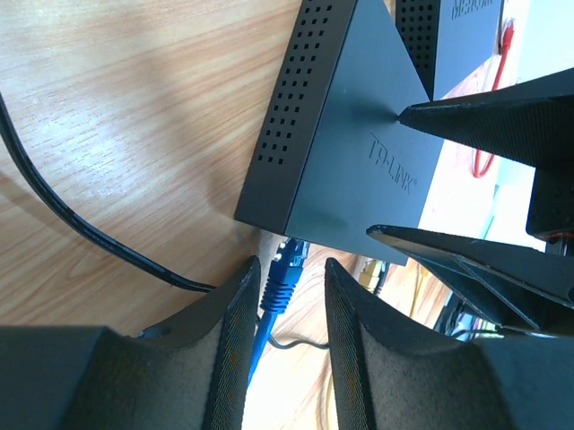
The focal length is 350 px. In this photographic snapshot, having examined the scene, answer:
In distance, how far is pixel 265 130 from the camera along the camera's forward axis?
0.438ft

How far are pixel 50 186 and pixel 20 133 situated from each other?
0.013 m

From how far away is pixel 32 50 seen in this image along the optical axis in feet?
0.242

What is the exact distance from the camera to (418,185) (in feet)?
0.742

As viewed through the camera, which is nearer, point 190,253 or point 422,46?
point 190,253

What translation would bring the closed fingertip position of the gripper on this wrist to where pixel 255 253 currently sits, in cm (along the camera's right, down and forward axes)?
(-1.5, -0.5, 0.2)

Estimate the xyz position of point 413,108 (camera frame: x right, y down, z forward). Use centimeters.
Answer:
(5.8, -5.2, 16.7)

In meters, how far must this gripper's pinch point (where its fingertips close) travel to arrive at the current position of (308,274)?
0.047

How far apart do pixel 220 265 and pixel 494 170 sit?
0.702 metres

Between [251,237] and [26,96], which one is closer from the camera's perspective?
[26,96]

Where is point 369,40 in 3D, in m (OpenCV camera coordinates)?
(0.030, -0.069, 0.135)

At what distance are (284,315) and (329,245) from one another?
0.057 m

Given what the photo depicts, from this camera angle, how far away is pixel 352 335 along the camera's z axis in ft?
0.253

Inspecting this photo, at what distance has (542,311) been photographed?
14.4cm

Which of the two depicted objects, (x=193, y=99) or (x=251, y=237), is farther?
(x=251, y=237)

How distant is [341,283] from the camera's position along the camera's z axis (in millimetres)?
109

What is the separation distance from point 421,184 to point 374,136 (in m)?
0.090

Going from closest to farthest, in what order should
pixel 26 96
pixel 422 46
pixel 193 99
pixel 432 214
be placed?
pixel 26 96
pixel 193 99
pixel 422 46
pixel 432 214

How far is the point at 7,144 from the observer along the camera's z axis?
0.074m

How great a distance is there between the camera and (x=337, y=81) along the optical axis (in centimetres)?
12.5

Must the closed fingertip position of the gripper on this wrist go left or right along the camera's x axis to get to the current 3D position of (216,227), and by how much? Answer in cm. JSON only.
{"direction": "left", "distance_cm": 2.7}

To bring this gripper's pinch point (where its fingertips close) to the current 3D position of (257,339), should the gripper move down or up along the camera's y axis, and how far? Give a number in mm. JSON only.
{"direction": "down", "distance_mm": 31}

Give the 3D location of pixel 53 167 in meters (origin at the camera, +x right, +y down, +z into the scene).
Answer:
(-0.057, -0.012, 0.082)

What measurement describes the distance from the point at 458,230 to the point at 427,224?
189 millimetres

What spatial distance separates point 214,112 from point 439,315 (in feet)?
1.827

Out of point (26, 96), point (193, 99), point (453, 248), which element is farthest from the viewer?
point (453, 248)

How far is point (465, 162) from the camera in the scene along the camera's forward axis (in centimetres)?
44.5
